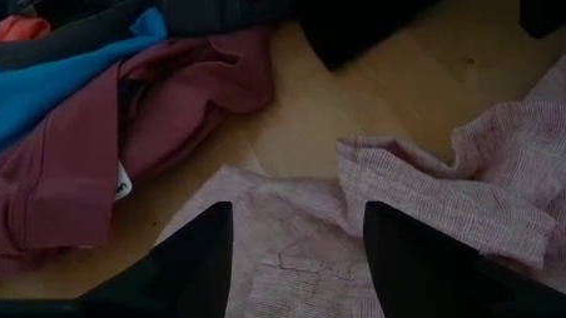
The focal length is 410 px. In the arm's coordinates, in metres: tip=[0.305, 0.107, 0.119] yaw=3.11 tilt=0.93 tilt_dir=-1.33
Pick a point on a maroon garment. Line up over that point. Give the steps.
Maroon garment: at (39, 203)
Where the gripper would land: (344, 277)
Gap right in the image ≈ -0.158 m
Gap up in the image ≈ 0.045 m
Image right, in the arm's axes = (cos(yaw), sin(yaw)) = (cos(3.11), sin(3.11)) = (-1.000, 0.032)
Image up, in the arm's axes = (-sin(yaw), cos(yaw)) = (-0.032, -1.000)
Move = gap right × image right + gap up × image up = -0.158 × (-1.000, 0.032) + 0.045 × (-0.032, -1.000) = (0.157, -0.050) m
Goal = tip + move = (0.305, 0.107) + (0.157, -0.050) = (0.462, 0.057) m
Length of the move = √(0.157² + (-0.050)²) = 0.165 m
Lined up before the move (within 0.02 m)? 0.165 ≥ 0.02, so no
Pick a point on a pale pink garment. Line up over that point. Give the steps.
Pale pink garment: at (540, 195)
Where the gripper would land: (344, 277)
Gap right in the image ≈ 0.084 m
Gap up in the image ≈ 0.030 m
Image right, in the arm's axes = (cos(yaw), sin(yaw)) = (cos(3.11), sin(3.11)) = (-1.000, 0.032)
Image up, in the arm's axes = (-sin(yaw), cos(yaw)) = (-0.032, -1.000)
Move = gap right × image right + gap up × image up = 0.084 × (-1.000, 0.032) + 0.030 × (-0.032, -1.000) = (-0.085, -0.027) m
Goal = tip + move = (0.305, 0.107) + (-0.085, -0.027) = (0.220, 0.080) m
Length of the move = √((-0.085)² + (-0.027)²) = 0.089 m
Lined up before the move (within 0.02 m)? 0.089 ≥ 0.02, so no
